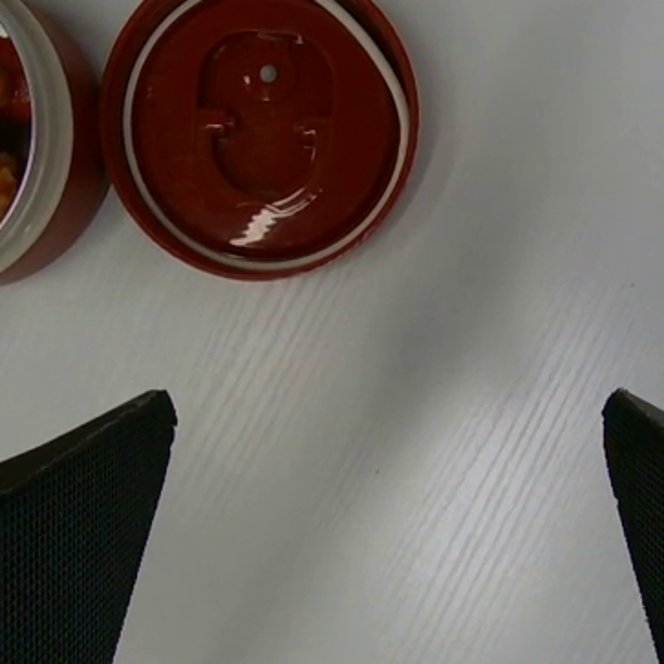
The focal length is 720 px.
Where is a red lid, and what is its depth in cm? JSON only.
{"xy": [260, 112], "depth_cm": 26.6}
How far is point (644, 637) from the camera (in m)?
0.280
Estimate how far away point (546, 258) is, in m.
0.272
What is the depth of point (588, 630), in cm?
28.1
